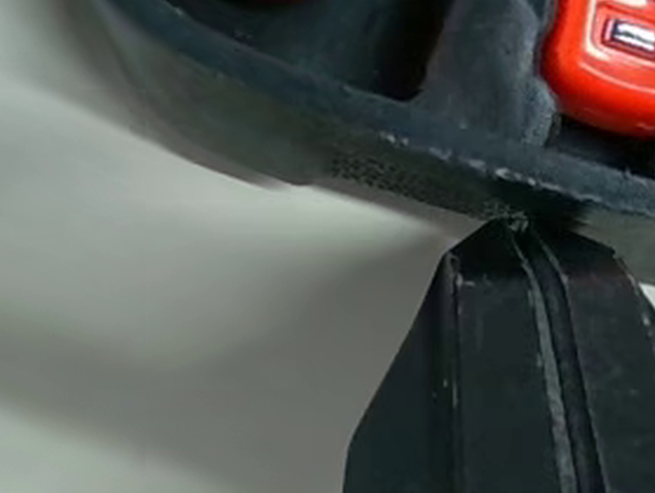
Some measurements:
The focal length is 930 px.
3D dist the point at [548, 31] to the point at [80, 212]:
5.9cm
depth reading for the point at [90, 456]:
10.6cm
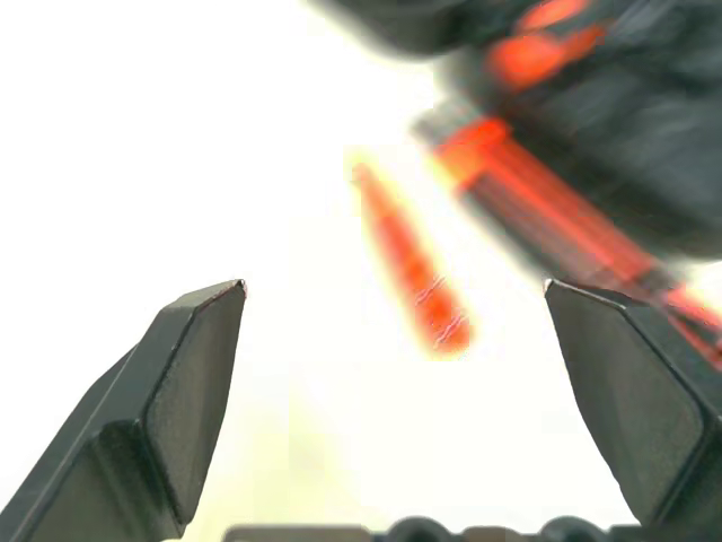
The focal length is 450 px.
3D dist the point at [413, 183] to the point at [466, 227]:
2.7cm
depth reading for the point at [466, 227]:
16.6cm
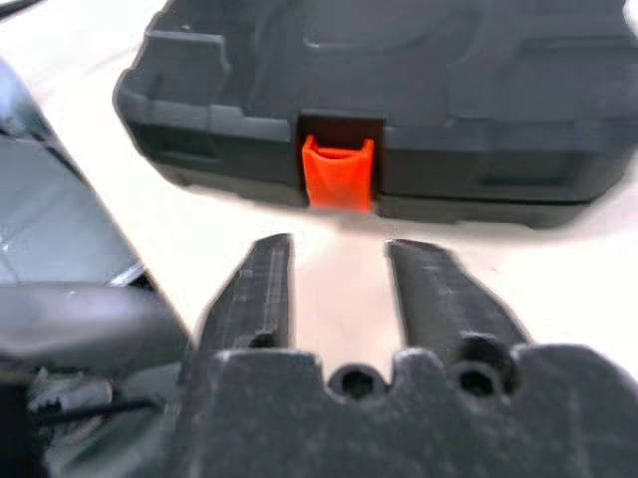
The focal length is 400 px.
3D dist the point at [95, 80] to the point at [180, 302]:
20.4cm
depth reading for the point at [356, 223]:
18.8cm
